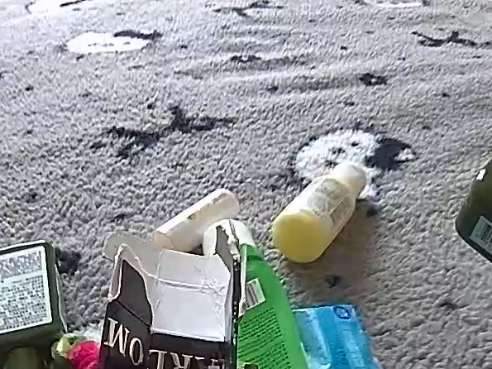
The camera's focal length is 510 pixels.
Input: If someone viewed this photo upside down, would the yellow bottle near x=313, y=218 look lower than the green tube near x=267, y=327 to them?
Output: yes
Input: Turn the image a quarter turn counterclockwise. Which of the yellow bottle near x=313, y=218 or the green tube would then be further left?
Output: the yellow bottle
